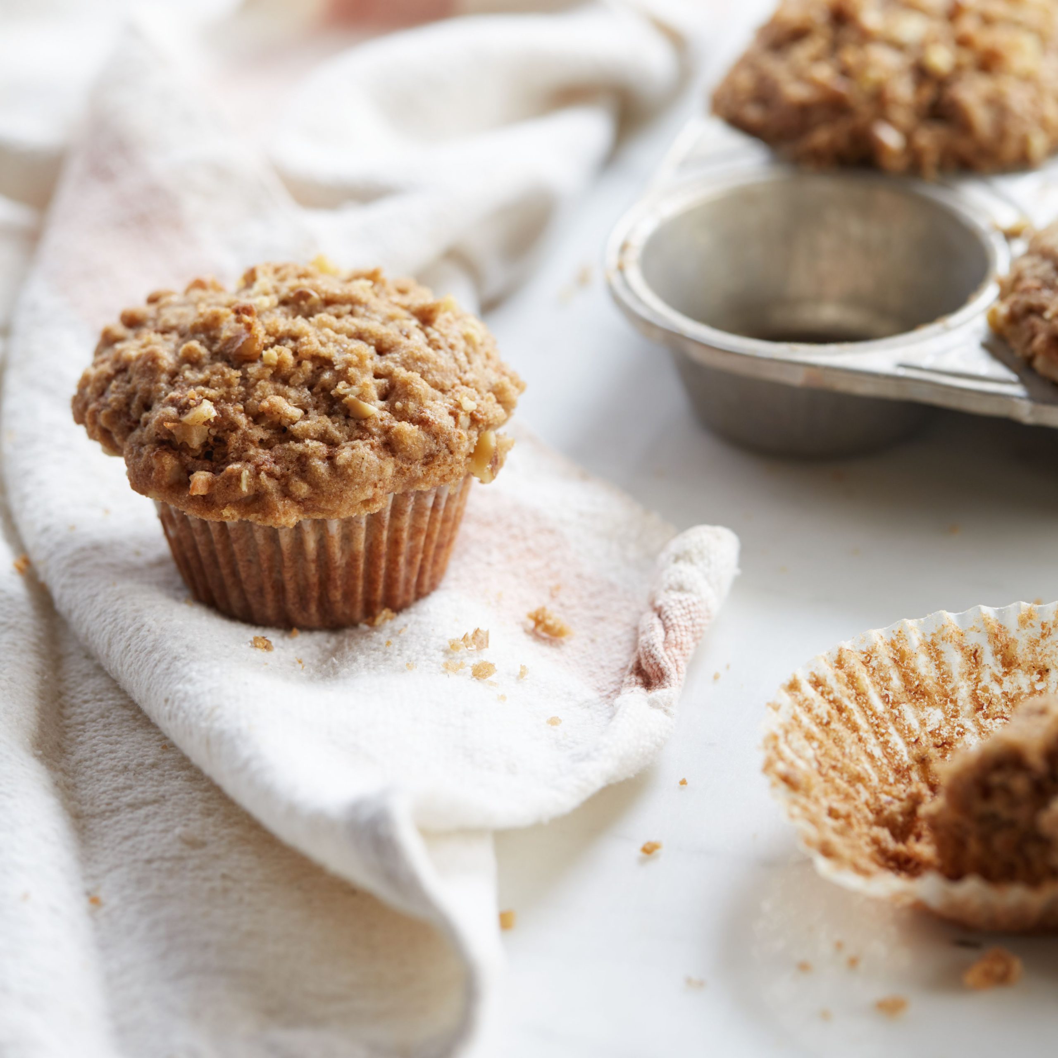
Tell me the distance between the empty muffin tin cup at pixel <801, 295> and pixel <941, 590>. Measure in cm.
11.1 cm
What distance is the muffin at pixel <301, 435> from the camera at in cm?
32.3 cm
How much distance separates the camera from the pleated paper liner at pixel <320, 560> in cm?
33.7 cm
Can you tell how far the empty muffin tin cup at pixel <801, 295> is from the camera in cm?
44.9 cm
As seen in the photo, which lies farther from the camera: pixel <1049, 789> or pixel <349, 333>?
Pixel <349, 333>
Let me check the distance from the pleated paper liner at pixel <320, 560> to the muffin at pixel <301, 435>. Measure in cm.
2.6 cm
Compute the depth of pixel <941, 590> in camera coordinates. Measure in cm.
36.2 cm
Estimate depth: pixel <23, 723>. Measure in cm.
32.8 cm
